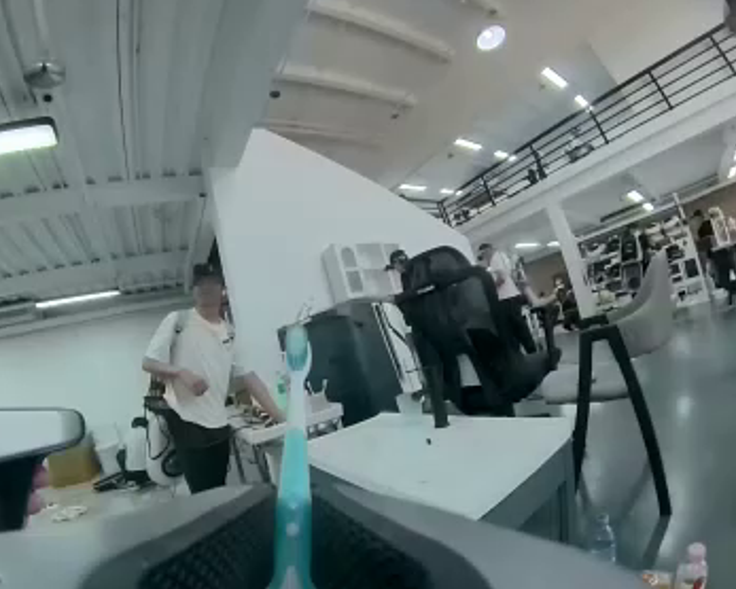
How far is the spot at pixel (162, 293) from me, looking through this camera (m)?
I'd estimate 4.256 metres.
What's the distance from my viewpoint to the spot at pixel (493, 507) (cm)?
Estimated at 44.9 centimetres.
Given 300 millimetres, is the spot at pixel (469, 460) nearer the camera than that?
nope
